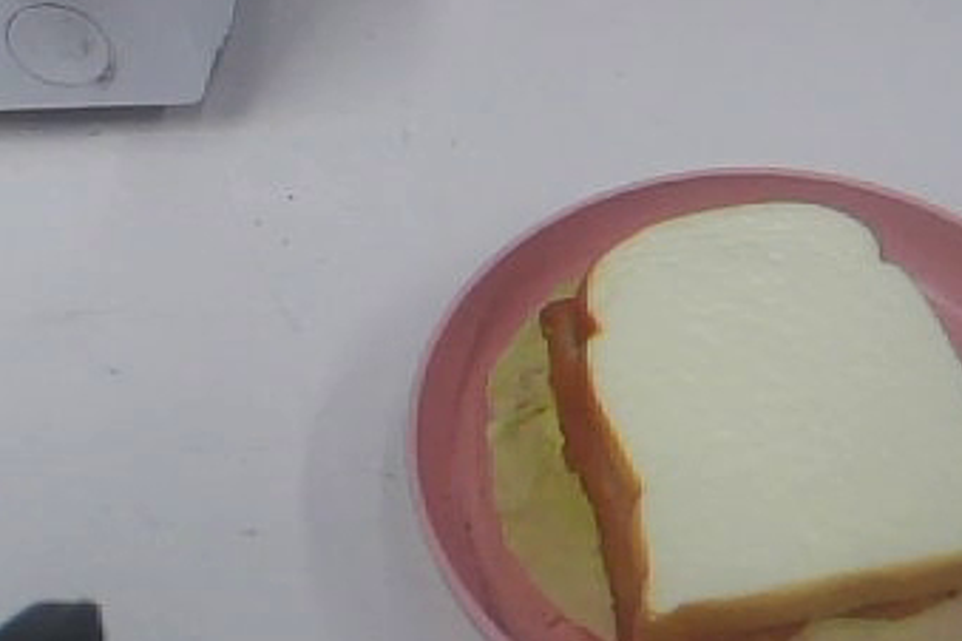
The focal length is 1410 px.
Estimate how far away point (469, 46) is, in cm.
56.9
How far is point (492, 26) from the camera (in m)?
0.58
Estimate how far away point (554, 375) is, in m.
0.41
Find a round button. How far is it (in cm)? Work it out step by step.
Position in the image: (61, 46)
Edge pixels: (7, 43), (109, 43)
Size in the image = 109 - 7 = 102 px
True size: about 3.6 cm
Depth = focal length * true size / size in the image = 1410 * 3.6 / 102 = 49.8 cm
